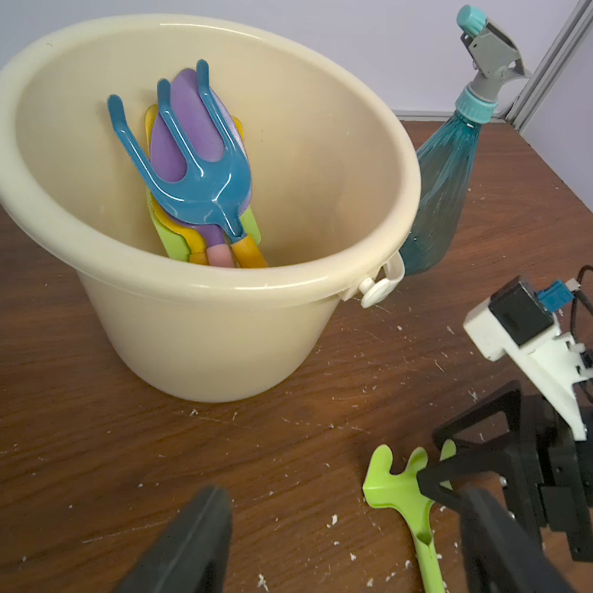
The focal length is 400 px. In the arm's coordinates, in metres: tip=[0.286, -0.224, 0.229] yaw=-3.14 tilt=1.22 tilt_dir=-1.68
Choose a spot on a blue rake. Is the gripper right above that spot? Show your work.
Blue rake: at (195, 178)
Going straight down, the gripper lands at: (238, 585)
Offset right in the picture ≈ -0.077 m
Offset up in the picture ≈ 0.202 m
Picture right, in the arm's axes = (cos(yaw), sin(yaw)) = (cos(-3.14), sin(-3.14)) = (-1.000, -0.002)
Picture up, in the arm's axes = (-sin(yaw), cos(yaw)) = (0.002, -1.000)
Move = offset right × picture right + offset up × picture up = -0.077 × (-1.000, -0.002) + 0.202 × (0.002, -1.000) = (0.077, -0.202) m
Goal = tip + move = (0.286, -0.224) + (0.077, -0.202) = (0.363, -0.426) m
Length of the move = √(0.077² + (-0.202)²) = 0.216 m
Lined up (within 0.02 m)? 0.216 ≥ 0.02, so no
